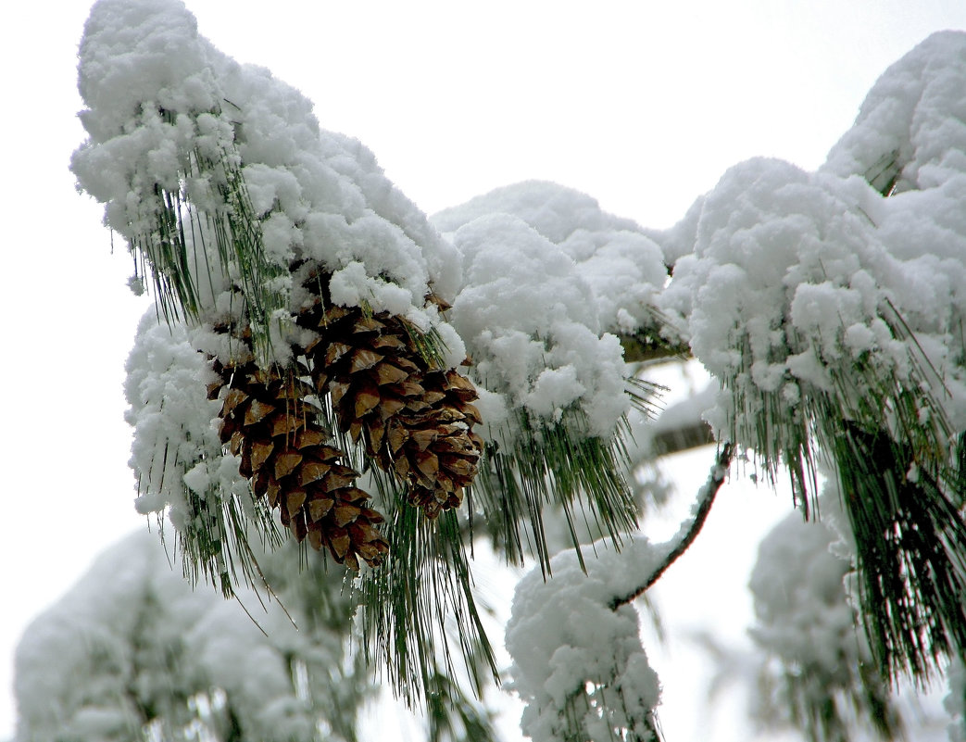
the pine cone at x=394, y=397 aperture needed - 7 cm
the twig at x=688, y=529 or the pine cone at x=394, y=397 in front - The pine cone
the pine cone at x=394, y=397 length - 16 cm
